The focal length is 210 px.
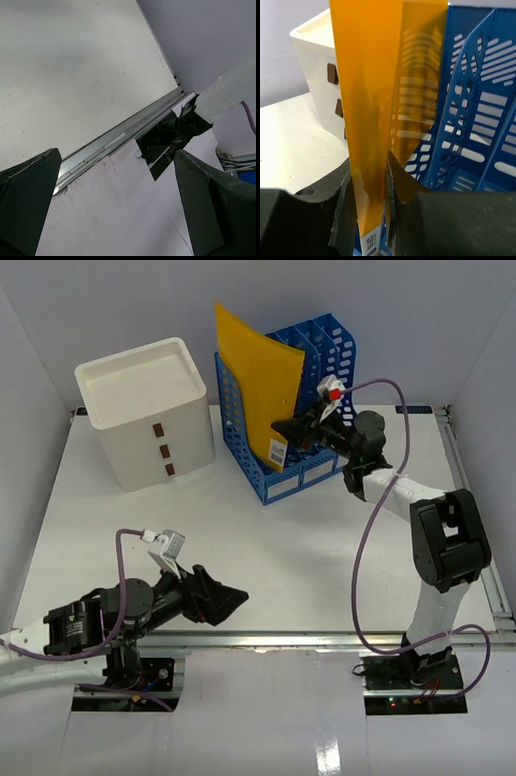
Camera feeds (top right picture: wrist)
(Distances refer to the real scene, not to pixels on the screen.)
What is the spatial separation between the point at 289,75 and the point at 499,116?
65.6cm

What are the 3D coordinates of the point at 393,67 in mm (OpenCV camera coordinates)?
(2, -20, 70)

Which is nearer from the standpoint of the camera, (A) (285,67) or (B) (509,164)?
(B) (509,164)

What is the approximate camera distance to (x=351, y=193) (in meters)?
0.091

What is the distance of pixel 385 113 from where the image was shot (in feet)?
0.270

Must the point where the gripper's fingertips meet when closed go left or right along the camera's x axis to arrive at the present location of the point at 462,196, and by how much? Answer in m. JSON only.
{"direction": "right", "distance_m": 0.023}

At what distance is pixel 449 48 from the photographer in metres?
0.274

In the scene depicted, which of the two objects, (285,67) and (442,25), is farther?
(285,67)

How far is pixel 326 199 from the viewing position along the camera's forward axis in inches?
2.39

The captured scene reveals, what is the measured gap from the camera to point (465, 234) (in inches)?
1.18

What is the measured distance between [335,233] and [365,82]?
48 mm

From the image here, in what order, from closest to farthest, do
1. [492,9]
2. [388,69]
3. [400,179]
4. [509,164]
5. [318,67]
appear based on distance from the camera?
[388,69]
[400,179]
[492,9]
[509,164]
[318,67]

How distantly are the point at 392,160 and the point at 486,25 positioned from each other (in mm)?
199

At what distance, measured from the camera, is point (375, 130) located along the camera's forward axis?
0.281ft

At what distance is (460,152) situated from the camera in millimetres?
377

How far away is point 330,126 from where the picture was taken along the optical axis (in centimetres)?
53.2

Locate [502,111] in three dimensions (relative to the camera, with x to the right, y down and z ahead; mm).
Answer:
(160, -23, 295)

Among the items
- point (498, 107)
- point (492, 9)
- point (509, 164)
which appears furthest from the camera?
point (509, 164)

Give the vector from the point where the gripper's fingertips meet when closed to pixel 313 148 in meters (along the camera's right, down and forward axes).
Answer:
(-0.176, 0.034, 0.370)

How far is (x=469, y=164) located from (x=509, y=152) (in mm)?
79

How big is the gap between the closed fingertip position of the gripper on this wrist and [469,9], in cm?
20.6

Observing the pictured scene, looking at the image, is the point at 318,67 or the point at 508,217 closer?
the point at 508,217

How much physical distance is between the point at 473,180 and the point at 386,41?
394 millimetres

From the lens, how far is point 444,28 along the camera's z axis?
256mm

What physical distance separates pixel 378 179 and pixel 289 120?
1.915 ft

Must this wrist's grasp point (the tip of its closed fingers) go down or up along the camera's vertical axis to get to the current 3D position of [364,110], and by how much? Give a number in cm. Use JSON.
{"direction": "up", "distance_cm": 2.5}

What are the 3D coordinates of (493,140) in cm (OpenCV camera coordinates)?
(16.5, 2.0, 33.0)
